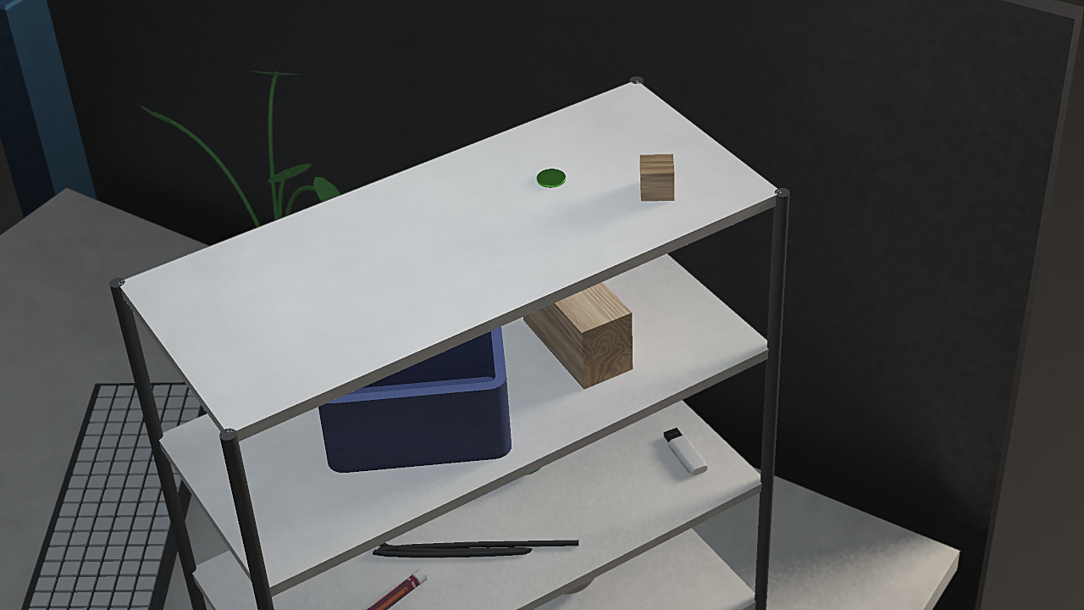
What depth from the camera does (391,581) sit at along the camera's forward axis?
1.30 metres

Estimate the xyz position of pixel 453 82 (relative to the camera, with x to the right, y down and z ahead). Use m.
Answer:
(-0.088, -0.221, 1.766)

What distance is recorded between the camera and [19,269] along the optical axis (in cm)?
206.3

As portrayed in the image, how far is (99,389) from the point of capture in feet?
6.15

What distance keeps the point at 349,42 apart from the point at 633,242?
0.75m

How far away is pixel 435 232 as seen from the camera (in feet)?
3.83

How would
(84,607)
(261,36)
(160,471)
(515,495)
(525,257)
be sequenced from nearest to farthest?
(525,257) < (160,471) < (515,495) < (84,607) < (261,36)

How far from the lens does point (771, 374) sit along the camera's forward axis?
128.2 cm

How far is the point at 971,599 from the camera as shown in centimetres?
177.1

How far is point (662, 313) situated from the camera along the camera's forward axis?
1.30m

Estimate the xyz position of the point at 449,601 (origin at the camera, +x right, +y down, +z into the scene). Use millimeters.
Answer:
(-67, 213, 1280)

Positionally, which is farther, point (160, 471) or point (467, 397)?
point (160, 471)

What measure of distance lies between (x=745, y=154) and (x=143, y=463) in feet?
2.22

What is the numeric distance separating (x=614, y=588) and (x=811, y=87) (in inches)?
17.95

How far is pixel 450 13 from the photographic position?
1714mm

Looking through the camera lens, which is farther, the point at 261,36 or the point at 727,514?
the point at 261,36

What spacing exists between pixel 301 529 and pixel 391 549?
17.2 cm
